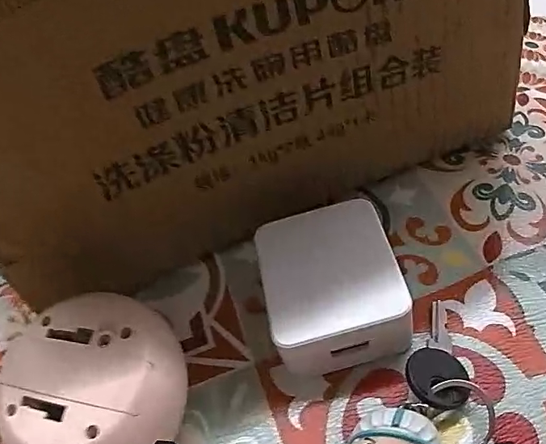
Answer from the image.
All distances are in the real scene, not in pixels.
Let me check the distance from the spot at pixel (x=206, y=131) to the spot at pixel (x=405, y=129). Approx. 0.080m
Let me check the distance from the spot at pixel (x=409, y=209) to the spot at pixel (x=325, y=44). Approx. 0.077m
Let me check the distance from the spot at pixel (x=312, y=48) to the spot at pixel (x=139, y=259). Approx. 0.099m
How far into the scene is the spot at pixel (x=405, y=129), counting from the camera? Approx. 0.192m
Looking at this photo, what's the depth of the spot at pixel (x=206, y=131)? Approx. 0.162m
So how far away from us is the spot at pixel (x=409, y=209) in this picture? Approx. 0.197m
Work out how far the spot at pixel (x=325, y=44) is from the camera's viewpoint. Approx. 0.156m
